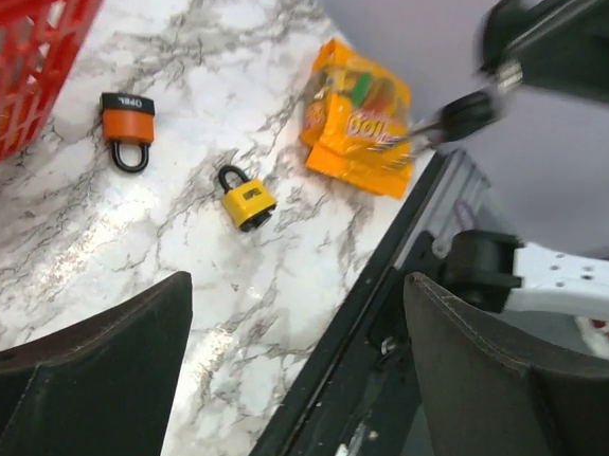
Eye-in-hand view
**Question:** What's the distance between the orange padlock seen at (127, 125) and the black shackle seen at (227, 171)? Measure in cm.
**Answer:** Approximately 10 cm.

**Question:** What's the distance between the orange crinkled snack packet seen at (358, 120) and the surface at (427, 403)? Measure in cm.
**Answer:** Approximately 42 cm.

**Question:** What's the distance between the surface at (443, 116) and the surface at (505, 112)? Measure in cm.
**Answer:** Approximately 54 cm.

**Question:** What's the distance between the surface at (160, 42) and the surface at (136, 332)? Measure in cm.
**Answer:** Approximately 43 cm.

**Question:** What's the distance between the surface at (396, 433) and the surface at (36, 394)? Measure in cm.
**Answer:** Approximately 47 cm.

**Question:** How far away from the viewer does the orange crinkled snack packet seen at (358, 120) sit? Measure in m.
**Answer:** Its depth is about 0.50 m.

